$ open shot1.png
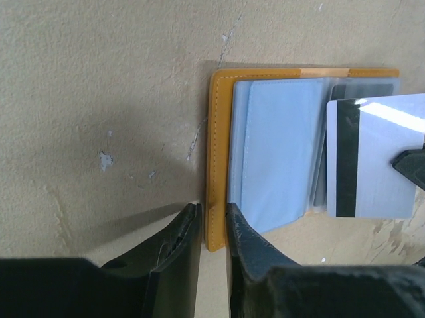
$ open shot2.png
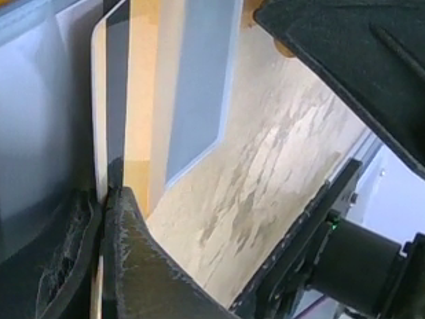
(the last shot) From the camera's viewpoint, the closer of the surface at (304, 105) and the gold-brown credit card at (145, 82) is the gold-brown credit card at (145, 82).
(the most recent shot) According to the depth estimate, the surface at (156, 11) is 14.8 centimeters from the camera.
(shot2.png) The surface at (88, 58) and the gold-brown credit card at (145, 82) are 2.8 centimeters apart.
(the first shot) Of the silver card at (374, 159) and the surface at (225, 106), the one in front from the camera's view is the surface at (225, 106).
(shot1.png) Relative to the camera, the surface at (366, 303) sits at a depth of 2.9 centimeters.
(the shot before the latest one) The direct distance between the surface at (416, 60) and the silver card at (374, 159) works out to 11.1 centimeters.
